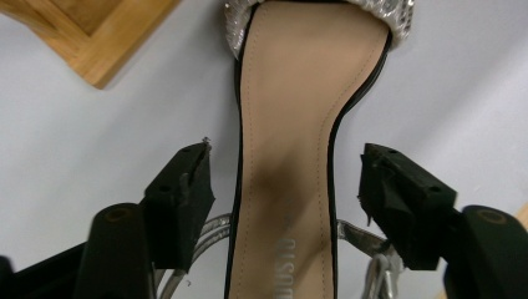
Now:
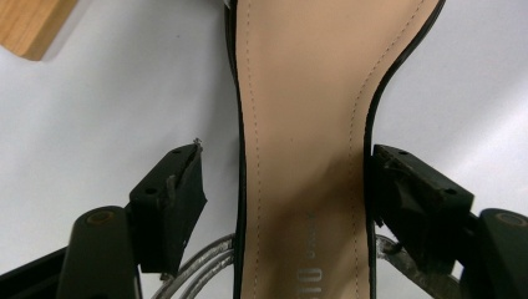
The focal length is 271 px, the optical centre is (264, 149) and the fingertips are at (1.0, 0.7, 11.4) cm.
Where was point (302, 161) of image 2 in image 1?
[284, 160]
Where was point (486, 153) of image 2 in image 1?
[441, 157]
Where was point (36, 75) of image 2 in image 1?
[97, 99]
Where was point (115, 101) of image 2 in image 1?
[148, 119]
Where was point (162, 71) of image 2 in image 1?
[187, 98]
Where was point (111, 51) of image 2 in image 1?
[153, 84]
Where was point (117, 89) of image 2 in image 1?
[152, 110]
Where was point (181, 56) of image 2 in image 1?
[201, 89]
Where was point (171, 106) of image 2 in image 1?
[189, 122]
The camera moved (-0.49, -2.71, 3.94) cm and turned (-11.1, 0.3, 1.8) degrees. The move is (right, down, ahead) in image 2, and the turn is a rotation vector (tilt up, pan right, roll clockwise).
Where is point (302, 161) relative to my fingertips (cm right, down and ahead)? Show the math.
Match in image 1: (284, 160)
Lens distortion: small
With the camera's turn undone = (284, 160) rotated by (11.1, -0.3, -1.8) degrees = (282, 107)
Shift in y = 107 - 161 = -54 px
Pixels from centre = 107 - 149 = -42 px
Depth = (focal length * move down - pixels from centre * move ahead) / shift = (271 * (-2.71) - (-42) * 3.94) / (-54) = (-734.41 - (-165.48)) / (-54) = -568.93 / (-54) = 10.5 cm
Right of the camera = (x - centre x) * depth / focal length = (302 - 264) * 10.5 / 271 = 1.5 cm
Down from the camera = (y - centre y) * depth / focal length = (161 - 149) * 10.5 / 271 = 0.5 cm
From the fingertips = (right, down, depth) - fingertips = (1.5, 0.5, 10.5) - (1.0, 0.7, 11.4) = (0.5, -0.2, -0.9) cm
Between the fingers? yes
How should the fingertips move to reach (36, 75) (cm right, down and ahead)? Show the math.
Match in image 1: (97, 99)
Lens distortion: small
With the camera's turn undone = (97, 99) rotated by (11.1, -0.3, -1.8) degrees = (83, 47)
Shift in x = 83 - 36 = 47 px
Pixels from centre = 83 - 264 = -181 px
Depth = (focal length * move right - pixels from centre * move ahead) / shift = (271 * (-0.49) - (-181) * 3.94) / 47 = (-132.79 - (-713.14)) / 47 = 580.35 / 47 = 12.3 cm
Right of the camera = (x - centre x) * depth / focal length = (36 - 264) * 12.3 / 271 = -10.3 cm
Down from the camera = (y - centre y) * depth / focal length = (75 - 149) * 12.3 / 271 = -3.4 cm
From the fingertips = (right, down, depth) - fingertips = (-10.3, -3.4, 12.3) - (1.0, 0.7, 11.4) = (-11.3, -4.1, 0.9) cm
Between the fingers? no
